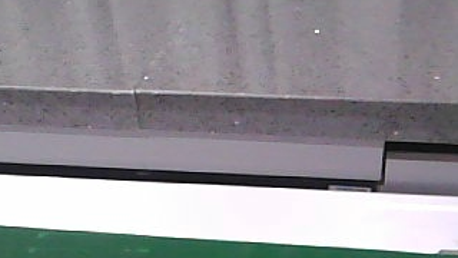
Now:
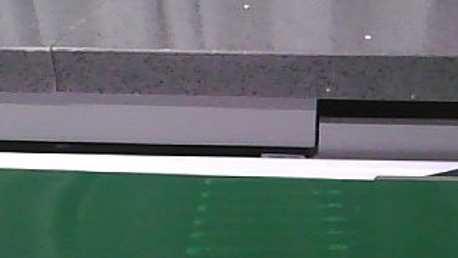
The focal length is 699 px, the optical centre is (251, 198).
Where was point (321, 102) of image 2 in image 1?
[389, 143]
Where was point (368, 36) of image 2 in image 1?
[437, 77]
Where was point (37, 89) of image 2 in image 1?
[122, 127]
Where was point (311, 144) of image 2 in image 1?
[377, 177]
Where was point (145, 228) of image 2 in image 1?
out of view
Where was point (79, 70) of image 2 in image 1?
[160, 111]
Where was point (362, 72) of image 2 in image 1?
[430, 117]
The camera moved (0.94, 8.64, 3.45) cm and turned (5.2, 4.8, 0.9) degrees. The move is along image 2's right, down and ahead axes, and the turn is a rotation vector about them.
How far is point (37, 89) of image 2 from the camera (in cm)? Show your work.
Match in image 1: (122, 127)
Lens distortion: small
Corrected for the turn = (122, 127) rotated by (-5.2, -4.8, -0.9) degrees = (61, 192)
Parallax in y = 192 − 89 = 103 px
Pixels from centre = 192 − 198 = -6 px
Depth = (focal length × move down − pixels from centre × move ahead) ÷ parallax = (699 × 8.64 − (-6) × 3.45) ÷ 103 = (6039.36 − (-20.7)) ÷ 103 = 6060.06 ÷ 103 = 58.8 cm
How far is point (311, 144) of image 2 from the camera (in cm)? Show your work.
Match in image 1: (377, 177)
Lens distortion: small
Corrected for the turn = (377, 177) rotated by (-5.2, -4.8, -0.9) degrees = (318, 239)
Parallax in y = 239 − 144 = 95 px
Pixels from centre = 239 − 198 = 41 px
Depth = (focal length × move down − pixels from centre × move ahead) ÷ parallax = (699 × 8.64 − 41 × 3.45) ÷ 95 = (6039.36 − 141.45) ÷ 95 = 5897.91 ÷ 95 = 62.1 cm
